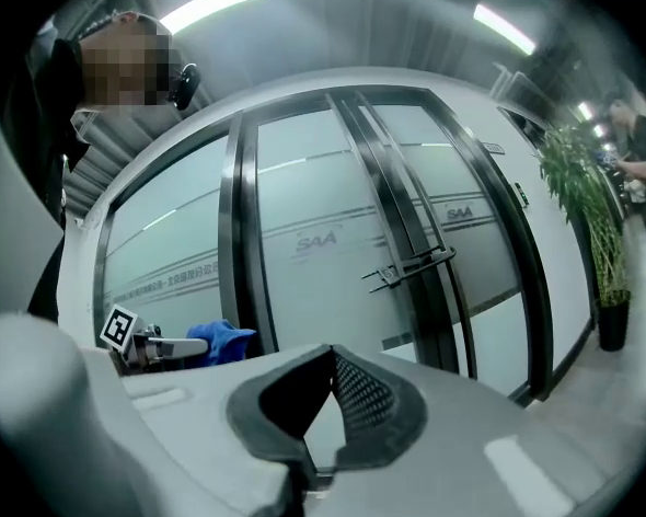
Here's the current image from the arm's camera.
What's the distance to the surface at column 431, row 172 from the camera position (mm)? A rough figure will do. 806
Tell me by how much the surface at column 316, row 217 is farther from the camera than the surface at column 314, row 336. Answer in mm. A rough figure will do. 132
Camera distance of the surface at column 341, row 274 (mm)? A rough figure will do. 713
